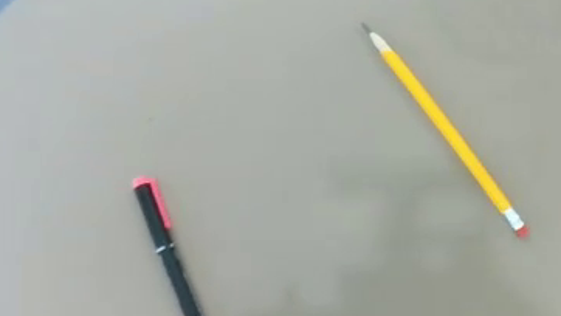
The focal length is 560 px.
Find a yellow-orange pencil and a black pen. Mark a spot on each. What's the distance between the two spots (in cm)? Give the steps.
Yellow-orange pencil: at (442, 130), depth ≈ 32.3 cm
Black pen: at (180, 276), depth ≈ 33.8 cm
Gap across the image ≈ 18.1 cm
Depth gap = 33.8 - 32.3 = 1.5 cm
Distance = √(gap across the image² + depth gap²) = √(18.1² + 1.5²) = 18.2 cm
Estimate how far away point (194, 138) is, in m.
0.346
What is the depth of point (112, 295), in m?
0.354
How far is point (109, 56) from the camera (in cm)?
35.5
